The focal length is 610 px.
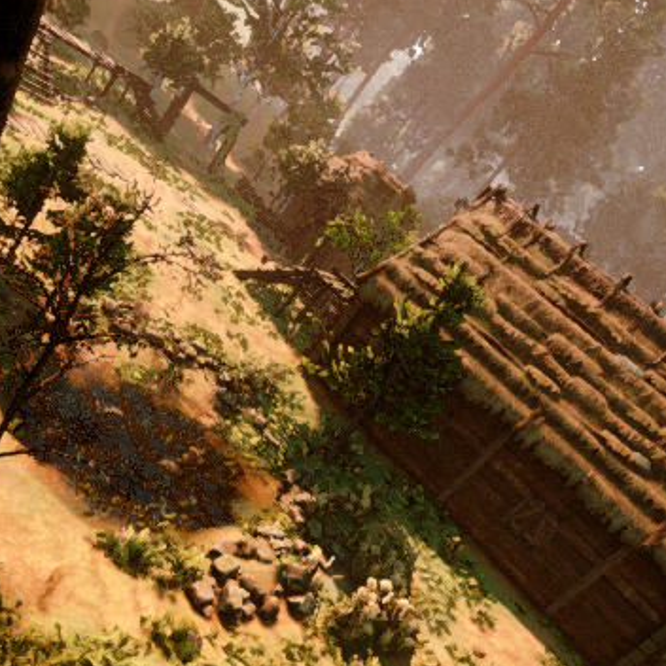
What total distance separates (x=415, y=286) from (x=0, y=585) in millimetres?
13378

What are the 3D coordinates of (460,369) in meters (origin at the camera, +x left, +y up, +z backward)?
(-3.50, -1.10, -16.91)

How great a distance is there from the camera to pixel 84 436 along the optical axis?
12.3 m

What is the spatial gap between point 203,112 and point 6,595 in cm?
5139

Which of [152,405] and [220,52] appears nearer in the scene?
[152,405]

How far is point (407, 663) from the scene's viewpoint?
38.4 ft

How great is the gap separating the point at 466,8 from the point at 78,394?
7391 centimetres

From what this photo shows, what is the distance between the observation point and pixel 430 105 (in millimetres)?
79612

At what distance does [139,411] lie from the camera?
45.9 feet

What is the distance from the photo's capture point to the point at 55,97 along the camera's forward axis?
25.9 m

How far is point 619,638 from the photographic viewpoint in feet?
49.5

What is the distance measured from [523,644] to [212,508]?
7905 mm

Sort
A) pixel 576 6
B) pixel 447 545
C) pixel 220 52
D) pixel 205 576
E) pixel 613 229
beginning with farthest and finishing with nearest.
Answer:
pixel 576 6
pixel 613 229
pixel 220 52
pixel 447 545
pixel 205 576

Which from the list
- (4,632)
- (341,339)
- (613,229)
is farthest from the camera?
(613,229)

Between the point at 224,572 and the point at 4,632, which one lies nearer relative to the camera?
the point at 4,632

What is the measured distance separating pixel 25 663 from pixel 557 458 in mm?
13060

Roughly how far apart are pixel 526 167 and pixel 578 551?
2409 inches

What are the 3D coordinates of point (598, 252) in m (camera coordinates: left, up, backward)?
(-31.32, 9.08, -74.88)

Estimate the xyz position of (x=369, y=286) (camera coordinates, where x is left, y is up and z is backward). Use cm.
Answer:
(-105, 128, -1823)

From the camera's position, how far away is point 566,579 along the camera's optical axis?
15.7 meters

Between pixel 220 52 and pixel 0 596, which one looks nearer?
pixel 0 596

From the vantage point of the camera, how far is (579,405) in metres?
16.7

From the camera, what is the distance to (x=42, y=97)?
79.9 ft
